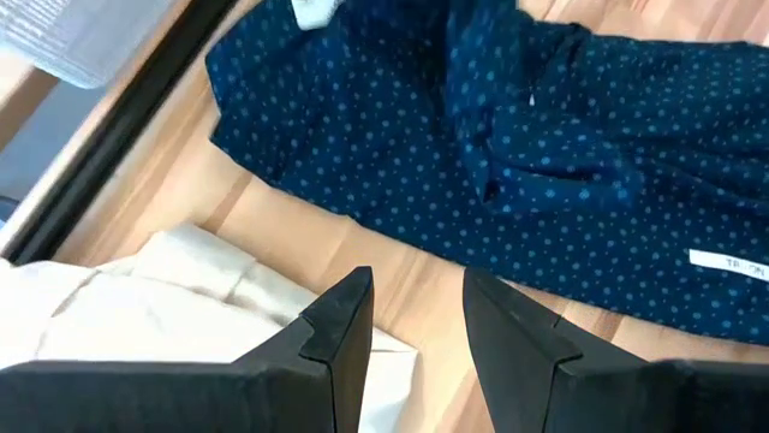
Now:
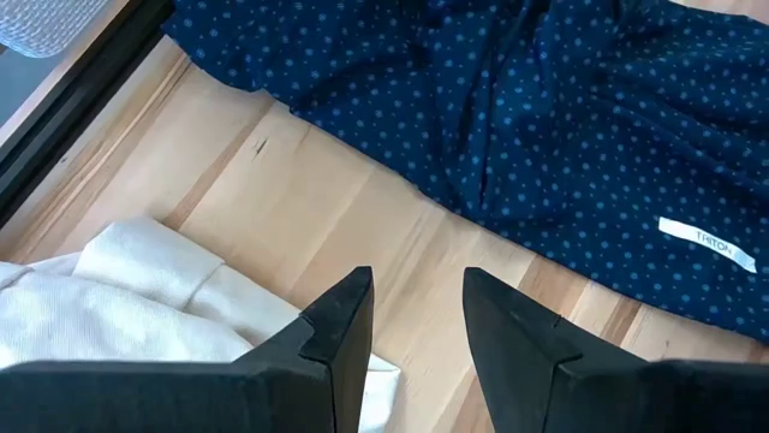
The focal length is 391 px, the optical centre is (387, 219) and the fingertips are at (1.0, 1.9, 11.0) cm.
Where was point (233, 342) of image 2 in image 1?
[270, 327]
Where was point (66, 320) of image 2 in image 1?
[130, 313]
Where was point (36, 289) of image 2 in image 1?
[104, 287]
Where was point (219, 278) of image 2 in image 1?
[255, 274]
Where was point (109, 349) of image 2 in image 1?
[163, 337]
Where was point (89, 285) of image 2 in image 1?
[146, 283]
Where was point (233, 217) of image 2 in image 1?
[262, 220]
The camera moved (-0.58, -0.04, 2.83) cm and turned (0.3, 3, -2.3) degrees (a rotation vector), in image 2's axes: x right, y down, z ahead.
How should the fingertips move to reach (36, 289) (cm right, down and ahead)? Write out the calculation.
Match in image 1: (104, 287)
Lens distortion: small
Corrected for the turn = (104, 287) rotated by (-0.3, -3, 2.3) degrees = (69, 280)
Disparity in x = 69 - 36 = 33 px
Pixels from centre = 69 - 387 = -318 px
Depth = (focal length · move right - pixels from centre · move ahead) / disparity = (391 · (-0.58) - (-318) · 2.83) / 33 = (-226.78 - (-899.94)) / 33 = 673.16 / 33 = 20.4 cm
Right of the camera ≈ -18.6 cm
Down from the camera ≈ 3.7 cm
From the fingertips = (right, down, depth) - fingertips = (-18.6, 3.7, 20.4) - (1.0, 1.9, 11.0) = (-19.6, 1.8, 9.4) cm
Between the fingers? no
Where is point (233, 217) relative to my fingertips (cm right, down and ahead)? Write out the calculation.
Match in image 1: (262, 220)
Lens distortion: small
Corrected for the turn = (262, 220) rotated by (-0.3, -3, 2.3) degrees = (239, 217)
Disparity in x = 239 - 233 = 6 px, too small to triangulate
Depth ≈ 27.1 cm
Right of the camera = (x - centre x) · depth / focal length = (233 - 387) · 27.1 / 391 = -10.7 cm
Down from the camera = (y - centre y) · depth / focal length = (217 - 219) · 27.1 / 391 = -0.1 cm
From the fingertips = (right, down, depth) - fingertips = (-10.7, -0.1, 27.1) - (1.0, 1.9, 11.0) = (-11.7, -2.0, 16.1) cm
Between the fingers? no
